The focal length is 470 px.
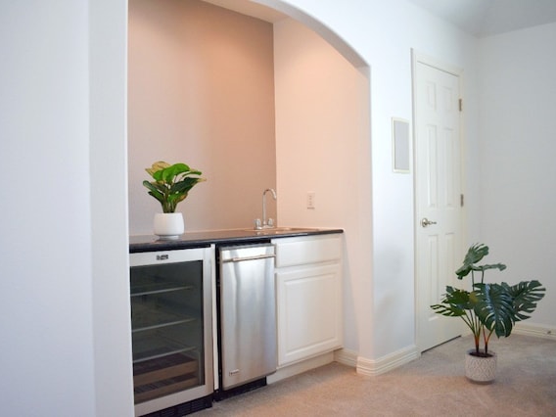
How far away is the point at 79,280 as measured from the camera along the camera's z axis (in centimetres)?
174

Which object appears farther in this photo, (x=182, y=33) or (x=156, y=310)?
(x=182, y=33)

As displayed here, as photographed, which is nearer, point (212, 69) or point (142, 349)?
point (142, 349)

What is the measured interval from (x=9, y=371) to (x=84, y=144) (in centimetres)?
81

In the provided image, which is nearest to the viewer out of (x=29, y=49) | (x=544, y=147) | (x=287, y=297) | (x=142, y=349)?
(x=29, y=49)

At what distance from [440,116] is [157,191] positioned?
2.39 meters

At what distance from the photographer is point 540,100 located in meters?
3.92

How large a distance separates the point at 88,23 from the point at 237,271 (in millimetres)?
1458

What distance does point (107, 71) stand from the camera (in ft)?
6.09

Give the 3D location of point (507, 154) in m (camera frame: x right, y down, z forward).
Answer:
(2.02, -0.48, 4.11)

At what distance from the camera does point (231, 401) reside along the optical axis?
2702mm

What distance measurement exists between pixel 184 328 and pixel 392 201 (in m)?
1.64

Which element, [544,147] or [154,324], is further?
[544,147]

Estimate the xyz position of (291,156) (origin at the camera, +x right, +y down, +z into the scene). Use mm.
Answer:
(104, -410, 3715)

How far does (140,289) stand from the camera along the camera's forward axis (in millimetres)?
2361

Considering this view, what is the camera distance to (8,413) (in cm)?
157

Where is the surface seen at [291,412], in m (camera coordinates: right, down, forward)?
(0.07, 1.10, 2.55)

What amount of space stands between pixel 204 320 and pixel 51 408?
3.24 ft

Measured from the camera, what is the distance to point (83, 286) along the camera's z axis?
69.1 inches

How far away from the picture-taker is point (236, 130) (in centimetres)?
362

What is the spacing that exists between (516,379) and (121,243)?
254 centimetres

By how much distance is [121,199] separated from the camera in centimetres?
188

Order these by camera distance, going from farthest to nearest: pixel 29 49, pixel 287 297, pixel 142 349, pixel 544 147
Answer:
pixel 544 147 > pixel 287 297 > pixel 142 349 > pixel 29 49
